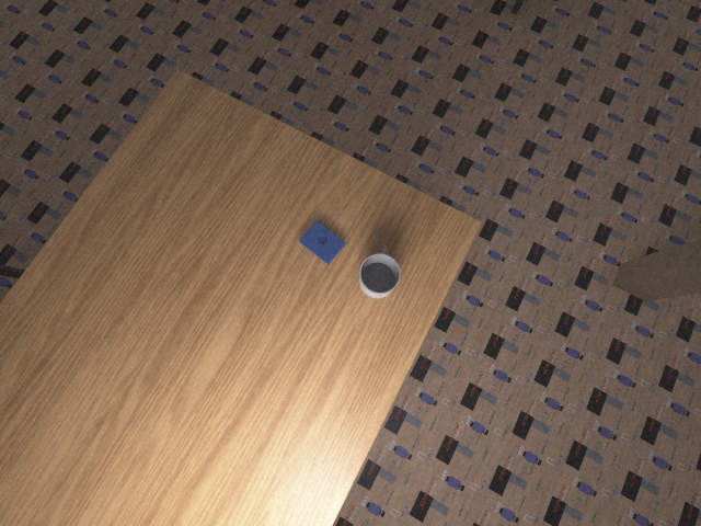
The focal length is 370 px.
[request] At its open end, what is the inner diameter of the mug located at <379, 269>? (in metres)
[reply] about 0.088 m
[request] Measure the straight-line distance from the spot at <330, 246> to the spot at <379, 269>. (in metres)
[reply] about 0.136 m
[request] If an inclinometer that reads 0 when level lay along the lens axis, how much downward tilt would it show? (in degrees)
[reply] about 77°
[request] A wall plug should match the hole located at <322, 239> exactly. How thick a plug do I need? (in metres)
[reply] about 0.025 m
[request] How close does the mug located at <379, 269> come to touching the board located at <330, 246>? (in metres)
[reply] about 0.073 m
